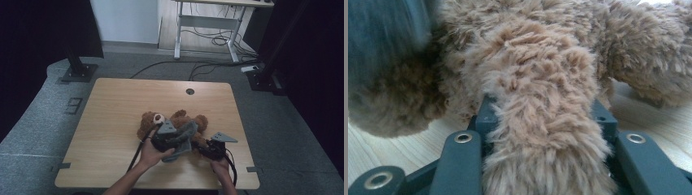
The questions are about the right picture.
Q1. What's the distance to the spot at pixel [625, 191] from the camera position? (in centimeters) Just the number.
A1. 6.6

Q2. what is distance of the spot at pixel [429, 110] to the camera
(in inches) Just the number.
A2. 5.2

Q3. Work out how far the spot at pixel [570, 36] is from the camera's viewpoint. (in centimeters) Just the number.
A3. 8.8

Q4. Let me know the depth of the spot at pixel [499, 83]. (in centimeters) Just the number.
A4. 8.2

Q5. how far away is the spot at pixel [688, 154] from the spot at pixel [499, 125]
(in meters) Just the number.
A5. 0.137

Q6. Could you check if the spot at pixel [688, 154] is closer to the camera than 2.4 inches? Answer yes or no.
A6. no

